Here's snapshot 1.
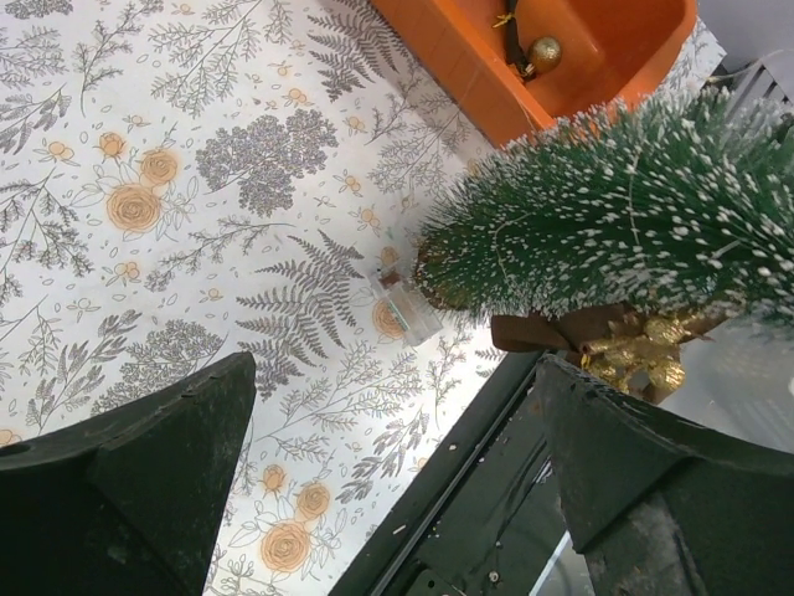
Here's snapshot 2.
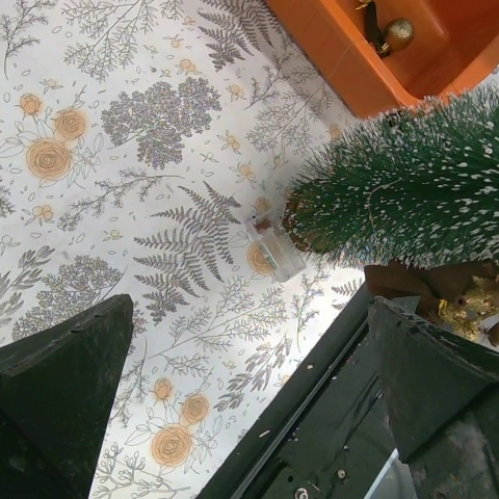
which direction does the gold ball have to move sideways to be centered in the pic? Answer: Left
